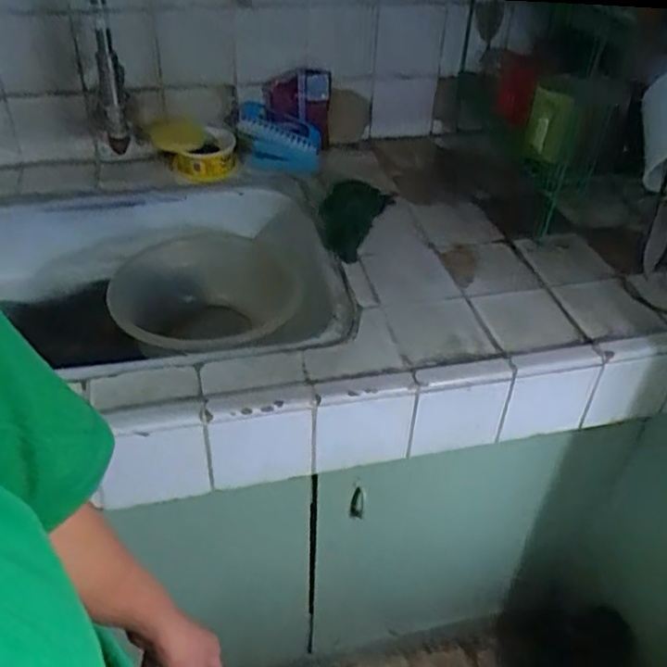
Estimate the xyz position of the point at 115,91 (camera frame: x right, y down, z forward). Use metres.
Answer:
(-0.297, -0.329, 0.916)

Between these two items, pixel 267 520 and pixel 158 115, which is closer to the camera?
pixel 267 520

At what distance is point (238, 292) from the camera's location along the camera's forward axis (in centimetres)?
102.2

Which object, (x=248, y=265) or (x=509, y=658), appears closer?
(x=248, y=265)

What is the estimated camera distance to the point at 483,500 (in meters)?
0.905

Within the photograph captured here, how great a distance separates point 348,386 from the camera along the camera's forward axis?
0.716 meters

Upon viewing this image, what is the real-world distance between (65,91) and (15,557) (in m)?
1.059

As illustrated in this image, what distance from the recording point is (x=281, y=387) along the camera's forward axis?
2.330ft

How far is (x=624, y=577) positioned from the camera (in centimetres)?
108.5

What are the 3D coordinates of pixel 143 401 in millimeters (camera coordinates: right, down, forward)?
(-198, 71, 702)

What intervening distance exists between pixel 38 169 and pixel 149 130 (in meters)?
0.192

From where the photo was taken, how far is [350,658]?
1268 millimetres

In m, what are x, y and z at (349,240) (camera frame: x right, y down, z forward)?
(0.022, -0.129, 0.932)

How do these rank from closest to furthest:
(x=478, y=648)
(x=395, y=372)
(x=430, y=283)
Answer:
1. (x=395, y=372)
2. (x=430, y=283)
3. (x=478, y=648)

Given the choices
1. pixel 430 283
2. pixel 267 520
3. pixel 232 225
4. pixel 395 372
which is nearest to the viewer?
pixel 395 372

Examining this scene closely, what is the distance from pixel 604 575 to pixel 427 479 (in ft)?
1.481

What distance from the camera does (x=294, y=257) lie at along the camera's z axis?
3.270ft

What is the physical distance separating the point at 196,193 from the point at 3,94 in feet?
1.082

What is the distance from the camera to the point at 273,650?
115.7cm

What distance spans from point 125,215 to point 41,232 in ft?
0.455

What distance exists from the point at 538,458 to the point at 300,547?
1.352 feet

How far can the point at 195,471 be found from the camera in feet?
2.370

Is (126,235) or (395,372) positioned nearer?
(395,372)
